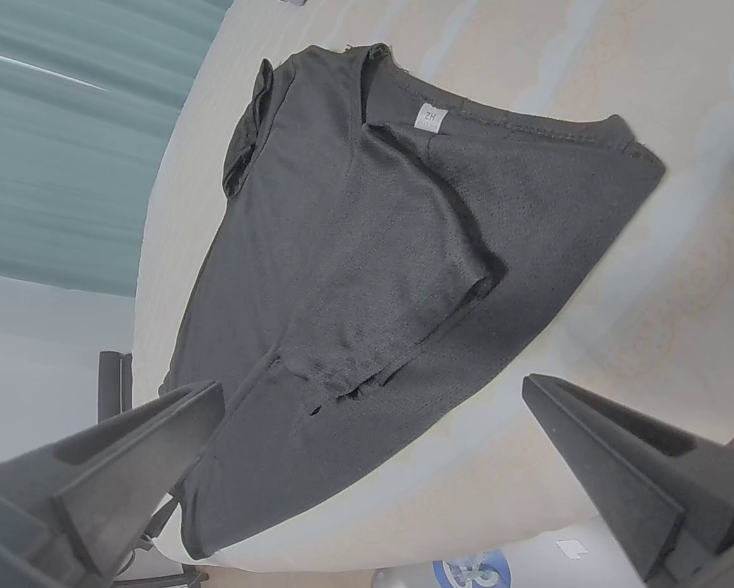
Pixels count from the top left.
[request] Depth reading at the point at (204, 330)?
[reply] 39.0 cm
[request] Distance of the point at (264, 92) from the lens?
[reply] 32.0 cm
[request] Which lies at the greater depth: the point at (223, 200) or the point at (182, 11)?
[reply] the point at (182, 11)
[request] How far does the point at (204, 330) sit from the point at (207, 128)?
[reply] 44.8 cm
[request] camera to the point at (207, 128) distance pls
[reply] 58.4 cm
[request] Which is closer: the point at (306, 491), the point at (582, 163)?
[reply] the point at (582, 163)
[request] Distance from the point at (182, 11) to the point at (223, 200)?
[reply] 134.8 cm
